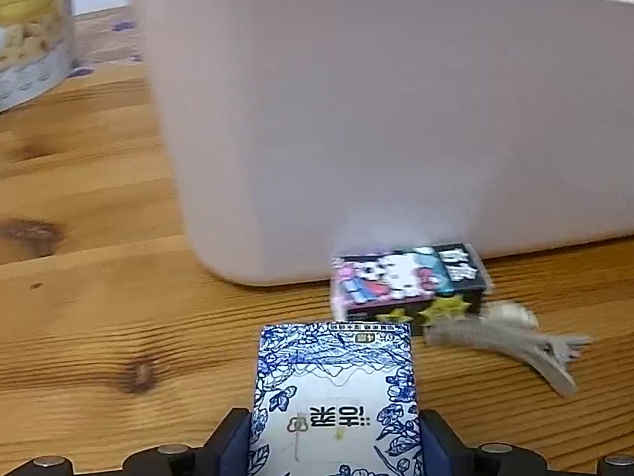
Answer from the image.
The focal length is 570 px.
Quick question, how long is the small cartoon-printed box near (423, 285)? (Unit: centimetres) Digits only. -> 5.5
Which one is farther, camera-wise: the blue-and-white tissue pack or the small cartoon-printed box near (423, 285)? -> small cartoon-printed box
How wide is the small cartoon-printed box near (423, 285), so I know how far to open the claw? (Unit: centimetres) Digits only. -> 2.9
